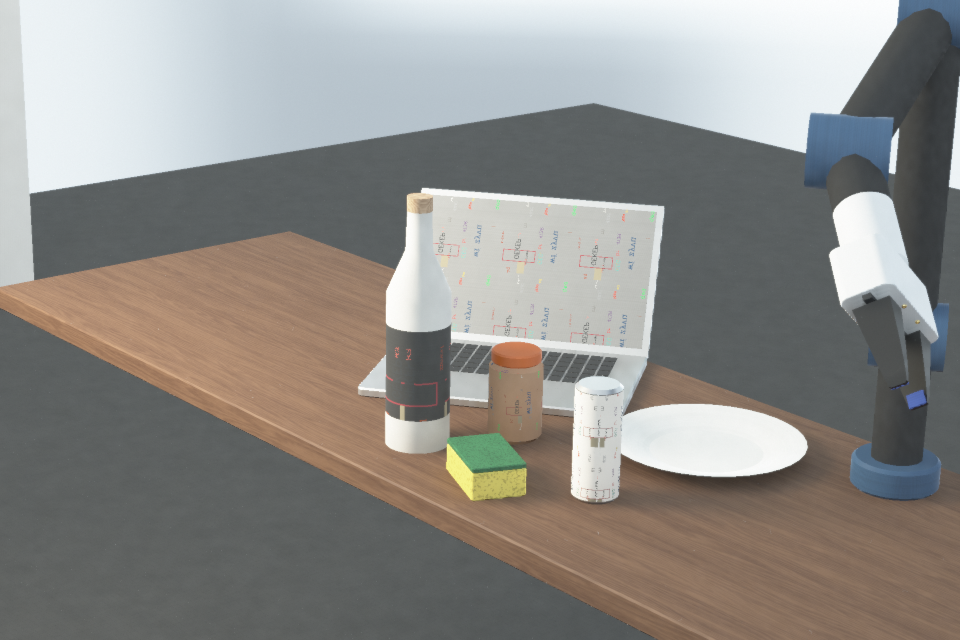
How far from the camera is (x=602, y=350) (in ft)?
8.50

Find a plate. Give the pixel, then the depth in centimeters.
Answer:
(710, 440), 231.2 centimeters

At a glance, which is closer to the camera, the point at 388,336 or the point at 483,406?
the point at 388,336

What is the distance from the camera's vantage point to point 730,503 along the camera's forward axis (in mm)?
2142

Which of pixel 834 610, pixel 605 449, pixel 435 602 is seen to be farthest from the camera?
pixel 435 602

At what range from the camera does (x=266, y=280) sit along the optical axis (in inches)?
114.92

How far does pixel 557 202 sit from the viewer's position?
8.663 ft

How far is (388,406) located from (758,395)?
9.592 feet

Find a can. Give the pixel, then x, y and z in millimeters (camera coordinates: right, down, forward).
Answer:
[597, 440], at (128, 131, 2104)

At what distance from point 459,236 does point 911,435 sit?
75.6cm

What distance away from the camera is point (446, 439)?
7.488 ft

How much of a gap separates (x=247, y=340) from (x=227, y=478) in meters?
1.86

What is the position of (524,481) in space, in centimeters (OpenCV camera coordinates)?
(4.9, 17.9, 214.3)

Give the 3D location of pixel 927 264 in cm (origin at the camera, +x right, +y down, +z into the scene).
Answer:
(48.5, -6.0, 209.6)

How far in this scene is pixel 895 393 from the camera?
2.14 m

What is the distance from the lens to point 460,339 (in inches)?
103.61

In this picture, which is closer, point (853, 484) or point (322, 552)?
point (853, 484)

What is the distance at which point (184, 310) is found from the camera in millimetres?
2769

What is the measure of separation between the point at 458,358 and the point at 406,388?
0.32 metres
